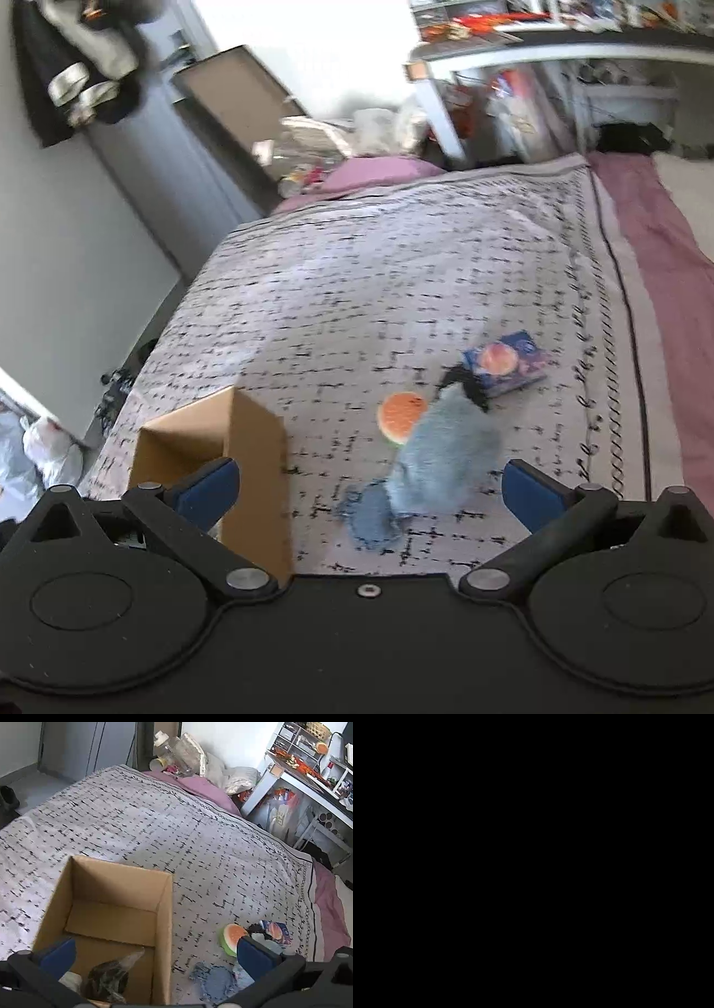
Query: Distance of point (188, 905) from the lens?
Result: Point (188, 905) sits about 439 mm away.
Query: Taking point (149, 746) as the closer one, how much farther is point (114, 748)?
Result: 402 mm more distance.
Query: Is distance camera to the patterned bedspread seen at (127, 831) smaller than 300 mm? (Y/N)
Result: N
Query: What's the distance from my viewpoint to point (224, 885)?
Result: It's about 508 mm away.
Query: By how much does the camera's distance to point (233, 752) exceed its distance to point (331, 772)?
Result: The gap is 193 mm.
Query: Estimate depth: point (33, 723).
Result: The camera is 1209 mm from point (33, 723).
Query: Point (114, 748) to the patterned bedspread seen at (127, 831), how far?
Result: Around 980 mm, point to point.
